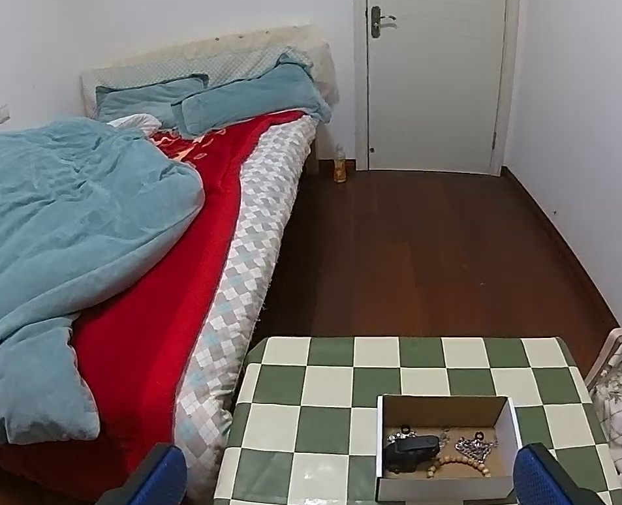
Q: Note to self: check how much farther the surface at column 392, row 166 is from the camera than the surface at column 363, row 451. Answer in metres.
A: 1.96 metres.
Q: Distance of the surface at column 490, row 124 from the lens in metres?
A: 2.19 metres.
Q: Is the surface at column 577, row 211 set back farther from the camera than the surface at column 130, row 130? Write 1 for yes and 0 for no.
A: 1
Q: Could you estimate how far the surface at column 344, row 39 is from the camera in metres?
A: 2.02 metres.
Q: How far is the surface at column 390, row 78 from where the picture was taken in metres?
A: 2.12 metres.
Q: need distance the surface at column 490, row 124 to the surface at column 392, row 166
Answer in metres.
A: 0.67 metres.
